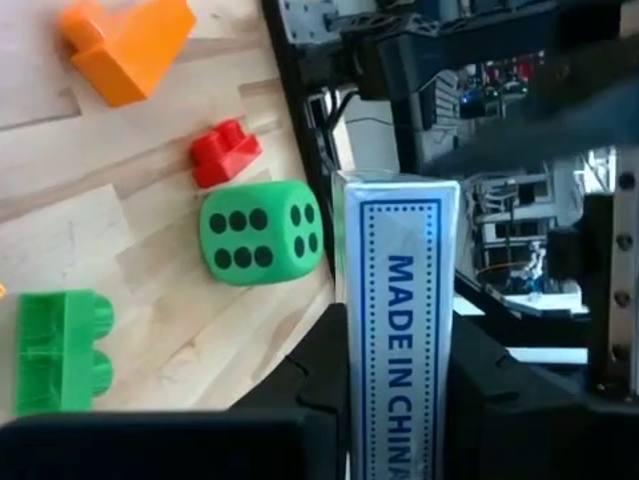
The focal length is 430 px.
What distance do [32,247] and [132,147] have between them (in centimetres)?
9.8

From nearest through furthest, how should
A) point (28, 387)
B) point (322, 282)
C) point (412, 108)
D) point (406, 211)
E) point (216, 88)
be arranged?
point (406, 211), point (28, 387), point (216, 88), point (322, 282), point (412, 108)

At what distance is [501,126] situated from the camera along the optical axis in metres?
0.123

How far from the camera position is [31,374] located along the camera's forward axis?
0.227m

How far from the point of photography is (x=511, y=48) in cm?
41.9

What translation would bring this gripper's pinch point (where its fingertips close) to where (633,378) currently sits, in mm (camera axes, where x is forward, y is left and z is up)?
(39, -97, -29)

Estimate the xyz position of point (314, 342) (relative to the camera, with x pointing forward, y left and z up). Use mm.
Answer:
(81, 1, -19)

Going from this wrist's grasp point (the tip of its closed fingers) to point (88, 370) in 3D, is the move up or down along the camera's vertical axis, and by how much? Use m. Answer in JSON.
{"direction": "down", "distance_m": 0.048}

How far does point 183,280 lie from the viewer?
1.115 feet

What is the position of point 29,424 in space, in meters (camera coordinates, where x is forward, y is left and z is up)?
(0.037, 0.024, -0.015)

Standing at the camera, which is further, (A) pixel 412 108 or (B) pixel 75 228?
(A) pixel 412 108

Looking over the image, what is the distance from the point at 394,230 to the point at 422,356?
21 mm

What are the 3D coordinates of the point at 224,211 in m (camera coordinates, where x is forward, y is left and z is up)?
(0.345, 0.074, 0.023)

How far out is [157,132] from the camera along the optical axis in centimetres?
32.8

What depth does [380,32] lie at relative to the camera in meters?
0.443

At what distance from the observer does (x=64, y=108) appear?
26.3 centimetres

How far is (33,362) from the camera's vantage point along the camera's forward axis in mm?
226

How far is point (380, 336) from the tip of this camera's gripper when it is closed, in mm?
41

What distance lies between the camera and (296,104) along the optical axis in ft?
1.689

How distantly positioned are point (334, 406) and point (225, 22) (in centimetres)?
43.6

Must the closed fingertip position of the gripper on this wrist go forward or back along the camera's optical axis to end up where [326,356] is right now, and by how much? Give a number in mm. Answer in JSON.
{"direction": "back", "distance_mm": 34}

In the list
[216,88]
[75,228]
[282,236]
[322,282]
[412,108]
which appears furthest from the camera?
[412,108]

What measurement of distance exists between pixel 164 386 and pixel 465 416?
29.6 cm

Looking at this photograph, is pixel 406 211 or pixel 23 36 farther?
pixel 23 36

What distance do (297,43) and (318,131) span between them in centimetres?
10.1

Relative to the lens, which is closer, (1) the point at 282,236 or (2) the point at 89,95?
(2) the point at 89,95

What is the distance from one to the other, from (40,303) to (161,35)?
0.186m
